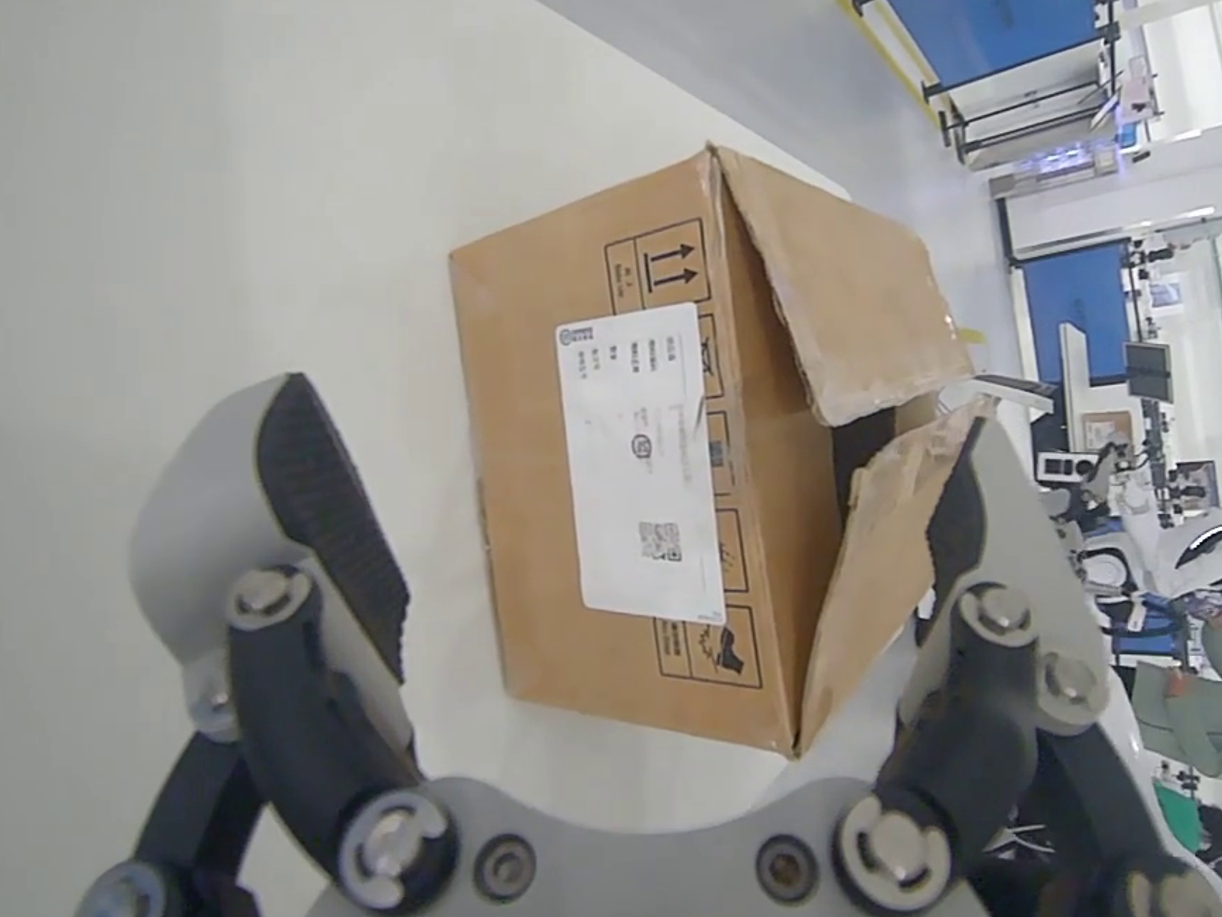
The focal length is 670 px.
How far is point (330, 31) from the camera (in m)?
0.306
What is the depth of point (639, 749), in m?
0.431
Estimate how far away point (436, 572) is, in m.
0.328
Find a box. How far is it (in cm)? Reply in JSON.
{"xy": [634, 524], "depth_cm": 30.3}
